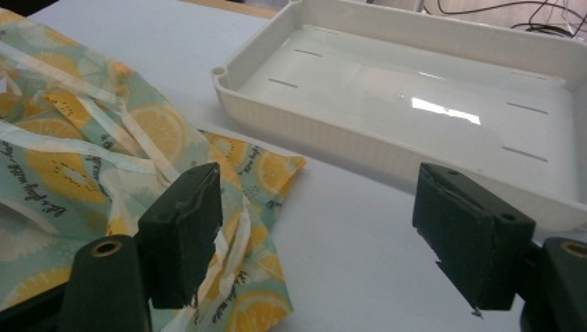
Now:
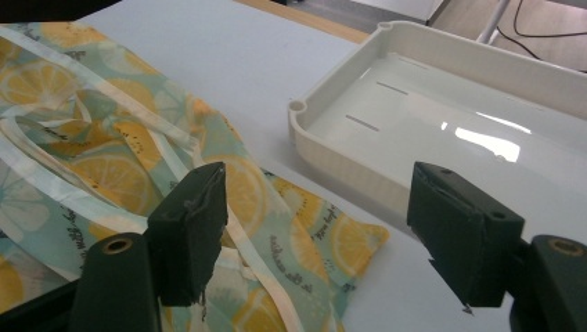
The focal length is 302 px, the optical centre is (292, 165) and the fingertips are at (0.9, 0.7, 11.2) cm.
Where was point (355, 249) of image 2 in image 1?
[276, 174]
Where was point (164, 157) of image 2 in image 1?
[93, 116]
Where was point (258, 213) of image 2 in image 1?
[179, 146]
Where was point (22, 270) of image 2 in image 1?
out of view
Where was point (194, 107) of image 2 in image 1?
[115, 69]
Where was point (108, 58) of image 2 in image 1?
[29, 36]
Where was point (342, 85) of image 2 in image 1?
[262, 53]
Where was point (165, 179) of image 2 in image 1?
[97, 133]
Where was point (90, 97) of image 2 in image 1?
[21, 76]
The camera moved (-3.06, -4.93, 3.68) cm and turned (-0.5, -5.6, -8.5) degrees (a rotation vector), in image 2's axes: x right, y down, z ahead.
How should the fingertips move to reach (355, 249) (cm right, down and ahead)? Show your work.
Match in image 1: (276, 174)
Lens distortion: small
Corrected for the turn = (276, 174) rotated by (0.5, 5.6, 8.5) degrees = (304, 171)
Disparity in y = 171 - 249 = -78 px
Pixels from centre = 171 - 165 = 6 px
Depth = (focal length * move down - pixels from centre * move ahead) / disparity = (302 * (-4.93) - 6 * 3.68) / (-78) = (-1488.86 - 22.08) / (-78) = -1510.94 / (-78) = 19.4 cm
Right of the camera = (x - centre x) * depth / focal length = (355 - 292) * 19.4 / 302 = 4.0 cm
Down from the camera = (y - centre y) * depth / focal length = (249 - 165) * 19.4 / 302 = 5.4 cm
Offset = (right, down, depth) - fingertips = (4.0, 5.4, 19.4) - (0.9, 0.7, 11.2) = (3.1, 4.7, 8.2) cm
Between the fingers? no
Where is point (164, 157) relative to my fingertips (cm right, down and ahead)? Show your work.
Match in image 1: (93, 116)
Lens distortion: small
Corrected for the turn = (93, 116) rotated by (0.5, 5.6, 8.5) degrees = (141, 91)
Disparity in y = 91 - 157 = -66 px
Pixels from centre = 91 - 165 = -74 px
Depth = (focal length * move down - pixels from centre * move ahead) / disparity = (302 * (-4.93) - (-74) * 3.68) / (-66) = (-1488.86 - (-272.32)) / (-66) = -1216.54 / (-66) = 18.4 cm
Right of the camera = (x - centre x) * depth / focal length = (164 - 292) * 18.4 / 302 = -7.8 cm
Down from the camera = (y - centre y) * depth / focal length = (157 - 165) * 18.4 / 302 = -0.5 cm
Offset = (right, down, depth) - fingertips = (-7.8, -0.5, 18.4) - (0.9, 0.7, 11.2) = (-8.7, -1.2, 7.2) cm
Between the fingers? no
